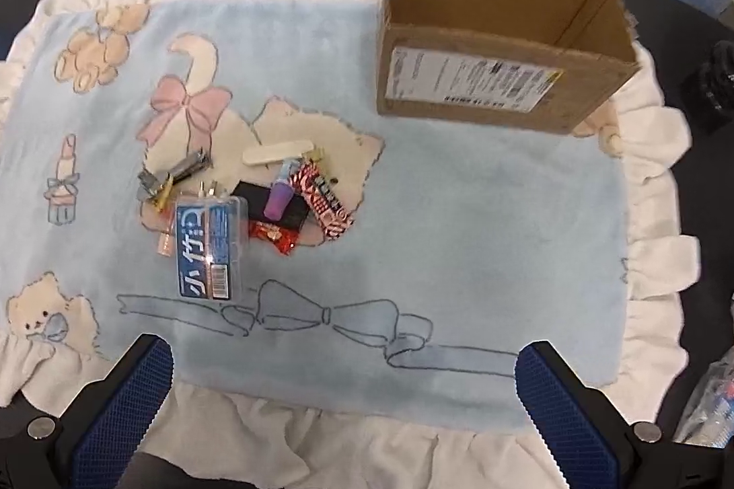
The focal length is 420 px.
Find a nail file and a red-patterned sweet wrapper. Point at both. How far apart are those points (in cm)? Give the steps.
Nail file: pixel (272, 153), depth ≈ 36.0 cm
Red-patterned sweet wrapper: pixel (309, 181), depth ≈ 33.5 cm
Gap across the image ≈ 4.5 cm
Depth gap = 36.0 − 33.5 = 2.5 cm
Straight-line distance = √(gap across the image² + depth gap²) = √(4.5² + 2.5²) = 5.1 cm
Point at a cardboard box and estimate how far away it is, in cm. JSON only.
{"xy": [529, 25], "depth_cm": 34.9}
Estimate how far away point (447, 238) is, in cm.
34.4
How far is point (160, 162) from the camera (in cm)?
37.1
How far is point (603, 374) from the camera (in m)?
0.31
